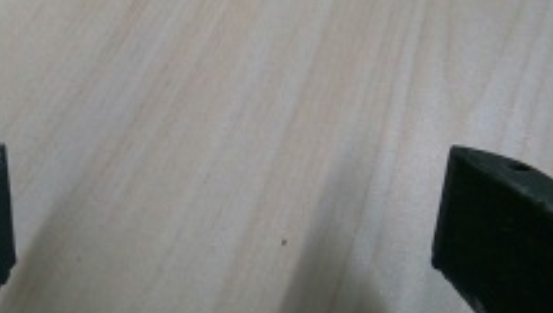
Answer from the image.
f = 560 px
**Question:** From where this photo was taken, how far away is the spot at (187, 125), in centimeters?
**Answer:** About 12.5 centimeters

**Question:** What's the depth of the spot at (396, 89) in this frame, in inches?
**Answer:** About 5.6 inches

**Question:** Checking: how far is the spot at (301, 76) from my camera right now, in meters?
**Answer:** About 0.137 meters

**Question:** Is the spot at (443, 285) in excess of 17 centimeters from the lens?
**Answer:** No

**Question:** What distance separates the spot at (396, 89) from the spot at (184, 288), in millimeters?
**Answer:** About 70 millimeters

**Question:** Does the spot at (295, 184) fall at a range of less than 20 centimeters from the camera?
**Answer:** Yes

